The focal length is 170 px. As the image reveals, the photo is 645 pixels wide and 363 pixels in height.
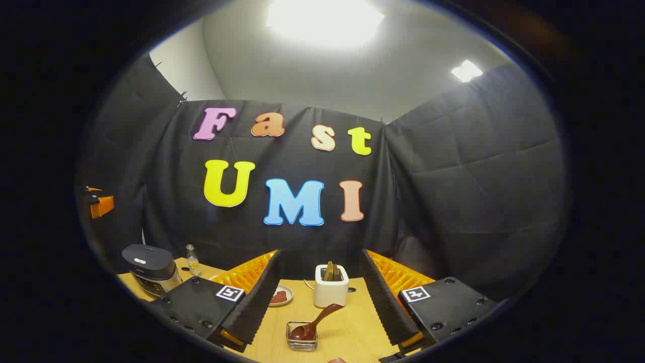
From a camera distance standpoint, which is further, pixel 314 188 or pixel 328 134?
pixel 328 134

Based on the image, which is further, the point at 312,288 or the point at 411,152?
the point at 411,152

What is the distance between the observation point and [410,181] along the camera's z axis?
961mm

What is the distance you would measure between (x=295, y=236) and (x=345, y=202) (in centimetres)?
40.0

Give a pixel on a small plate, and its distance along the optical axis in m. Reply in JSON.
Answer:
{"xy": [280, 295], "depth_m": 0.516}

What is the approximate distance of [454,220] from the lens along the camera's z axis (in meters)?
0.587

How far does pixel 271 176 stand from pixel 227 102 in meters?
0.895

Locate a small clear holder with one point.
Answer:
(302,337)

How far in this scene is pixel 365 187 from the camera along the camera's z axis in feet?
3.669

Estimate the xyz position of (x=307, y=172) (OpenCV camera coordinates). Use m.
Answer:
(-0.112, -0.083, 1.034)

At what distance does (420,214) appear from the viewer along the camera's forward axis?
2.737 ft

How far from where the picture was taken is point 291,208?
0.945 meters

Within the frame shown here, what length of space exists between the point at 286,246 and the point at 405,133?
1295mm

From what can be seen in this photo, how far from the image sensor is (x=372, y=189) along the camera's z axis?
1124 mm

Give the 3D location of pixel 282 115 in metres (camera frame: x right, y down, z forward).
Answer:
(-0.322, -0.603, 1.119)

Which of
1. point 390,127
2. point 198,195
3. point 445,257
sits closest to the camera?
point 445,257

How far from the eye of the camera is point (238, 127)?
991 mm

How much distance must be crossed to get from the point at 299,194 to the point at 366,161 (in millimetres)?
584

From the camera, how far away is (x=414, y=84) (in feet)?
5.098
